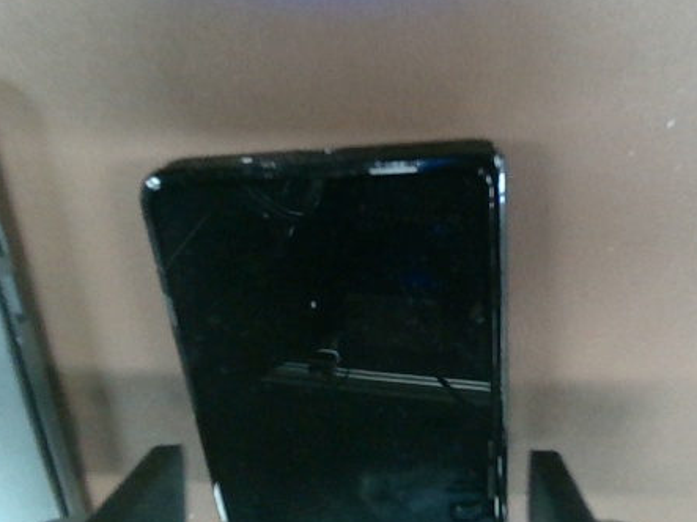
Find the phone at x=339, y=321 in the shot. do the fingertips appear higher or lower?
lower

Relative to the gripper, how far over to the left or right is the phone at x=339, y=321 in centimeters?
0.3 centimetres to the left

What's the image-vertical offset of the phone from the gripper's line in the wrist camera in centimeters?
4.8 centimetres up

